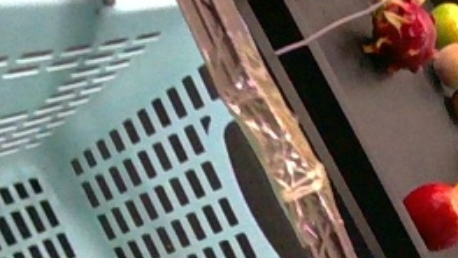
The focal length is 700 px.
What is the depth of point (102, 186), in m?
0.535
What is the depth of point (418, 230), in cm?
98.2
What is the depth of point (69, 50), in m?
0.381
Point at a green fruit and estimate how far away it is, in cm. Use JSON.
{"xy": [450, 20], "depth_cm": 129.9}
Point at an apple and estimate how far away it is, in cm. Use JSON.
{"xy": [436, 204], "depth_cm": 97.7}
